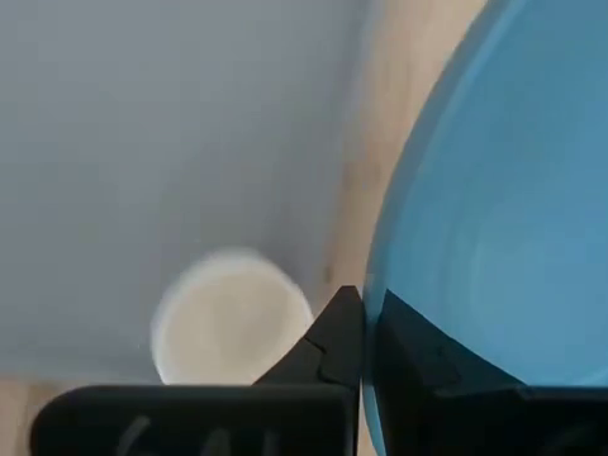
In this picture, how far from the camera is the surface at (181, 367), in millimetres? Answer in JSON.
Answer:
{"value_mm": 241}
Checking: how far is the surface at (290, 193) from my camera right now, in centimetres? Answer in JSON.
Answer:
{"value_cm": 32.8}
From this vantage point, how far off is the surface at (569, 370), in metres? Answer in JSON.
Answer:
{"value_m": 0.136}
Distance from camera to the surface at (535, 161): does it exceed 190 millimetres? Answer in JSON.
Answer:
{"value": false}
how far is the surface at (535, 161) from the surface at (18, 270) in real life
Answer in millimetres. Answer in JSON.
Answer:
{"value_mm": 329}
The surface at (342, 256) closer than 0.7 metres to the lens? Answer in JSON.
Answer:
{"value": true}
